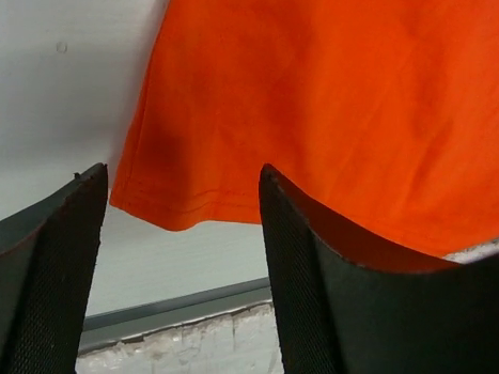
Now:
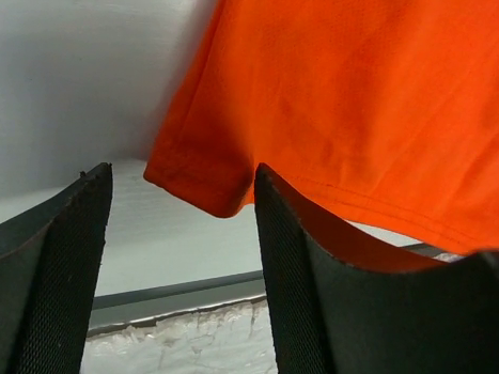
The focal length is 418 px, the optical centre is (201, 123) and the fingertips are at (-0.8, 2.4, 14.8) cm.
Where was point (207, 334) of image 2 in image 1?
[192, 347]
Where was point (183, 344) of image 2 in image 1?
[170, 357]
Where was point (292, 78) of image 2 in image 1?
[226, 112]
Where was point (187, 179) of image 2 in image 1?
[149, 203]
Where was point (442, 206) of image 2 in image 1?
[397, 212]
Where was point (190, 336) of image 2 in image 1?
[176, 349]
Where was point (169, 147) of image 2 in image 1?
[127, 176]
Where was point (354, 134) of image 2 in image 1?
[292, 153]
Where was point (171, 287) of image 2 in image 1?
[154, 305]
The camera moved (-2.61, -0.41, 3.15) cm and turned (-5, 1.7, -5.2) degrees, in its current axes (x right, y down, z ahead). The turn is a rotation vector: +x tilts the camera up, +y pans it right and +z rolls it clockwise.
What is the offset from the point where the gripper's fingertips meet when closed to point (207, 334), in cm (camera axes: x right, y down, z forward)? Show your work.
Match in image 1: (192, 347)
Lens distortion: small
Corrected for the turn = (192, 347) rotated by (5, -1.7, 5.2) degrees = (162, 300)
Disparity in x = 162 − 207 = -45 px
Pixels from centre = 162 − 201 = -39 px
Depth = (focal length × move right − pixels from centre × move ahead) / disparity = (418 × (-2.61) − (-39) × 3.15) / (-45) = (-1090.98 − (-122.85)) / (-45) = -968.13 / (-45) = 21.5 cm
Right of the camera = (x − centre x) × depth / focal length = (207 − 201) × 21.5 / 418 = 0.3 cm
Down from the camera = (y − centre y) × depth / focal length = (334 − 123) × 21.5 / 418 = 10.9 cm
Offset = (right, down, depth) − fingertips = (0.3, 10.9, 21.5) − (-0.8, 2.4, 14.8) = (1.1, 8.5, 6.7) cm
If I closed now, would that point be between the fingertips? no
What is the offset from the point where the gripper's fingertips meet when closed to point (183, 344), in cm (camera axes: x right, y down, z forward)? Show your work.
Match in image 1: (170, 357)
Lens distortion: small
Corrected for the turn = (170, 357) rotated by (5, -1.7, 5.2) degrees = (140, 308)
Disparity in x = 140 − 183 = -43 px
Pixels from centre = 140 − 201 = -61 px
Depth = (focal length × move right − pixels from centre × move ahead) / disparity = (418 × (-2.61) − (-61) × 3.15) / (-43) = (-1090.98 − (-192.15)) / (-43) = -898.83 / (-43) = 20.9 cm
Right of the camera ≈ -0.9 cm
Down from the camera ≈ 11.2 cm
Offset = (right, down, depth) − fingertips = (-0.9, 11.2, 20.9) − (-0.8, 2.4, 14.8) = (-0.1, 8.8, 6.1) cm
If I closed now, would that point be between the fingertips? no
